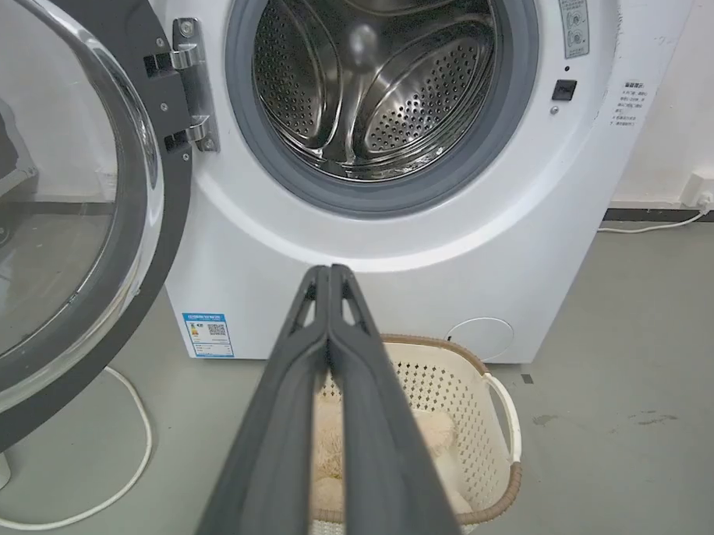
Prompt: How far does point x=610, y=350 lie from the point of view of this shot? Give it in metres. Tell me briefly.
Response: The estimated depth of point x=610, y=350 from the camera is 0.766 metres.

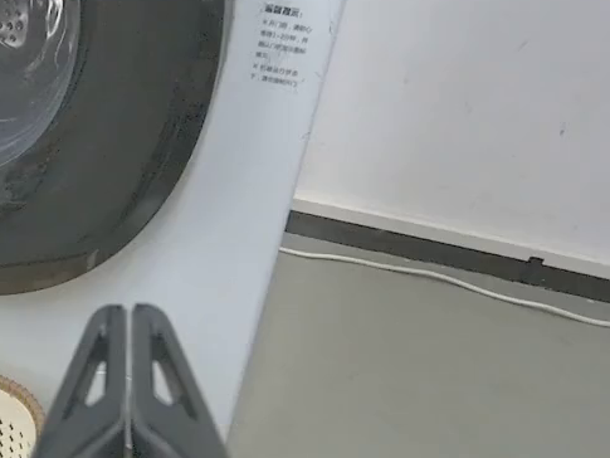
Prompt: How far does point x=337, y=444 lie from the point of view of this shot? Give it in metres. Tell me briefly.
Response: The estimated depth of point x=337, y=444 from the camera is 0.762 metres.

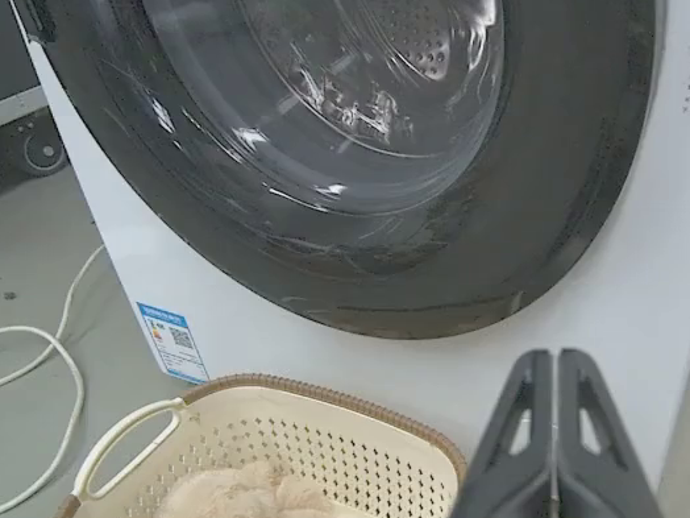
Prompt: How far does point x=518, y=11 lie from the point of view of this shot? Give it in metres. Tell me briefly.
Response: The estimated depth of point x=518, y=11 from the camera is 0.371 metres.

